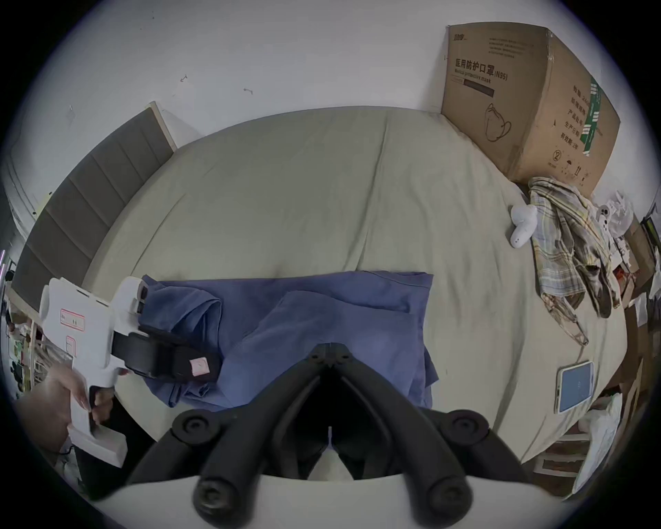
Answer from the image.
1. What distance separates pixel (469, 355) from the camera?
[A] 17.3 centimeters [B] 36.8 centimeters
[A]
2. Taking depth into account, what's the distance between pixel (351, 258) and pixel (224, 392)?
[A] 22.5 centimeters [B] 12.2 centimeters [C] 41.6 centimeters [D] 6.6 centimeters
[A]
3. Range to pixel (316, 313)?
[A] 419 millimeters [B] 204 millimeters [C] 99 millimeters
[B]
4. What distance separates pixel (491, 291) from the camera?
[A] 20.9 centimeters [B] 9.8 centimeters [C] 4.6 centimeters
[A]
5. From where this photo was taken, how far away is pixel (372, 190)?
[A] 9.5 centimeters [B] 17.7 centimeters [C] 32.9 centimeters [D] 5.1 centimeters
[C]
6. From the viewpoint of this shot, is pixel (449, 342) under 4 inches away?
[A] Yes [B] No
[B]
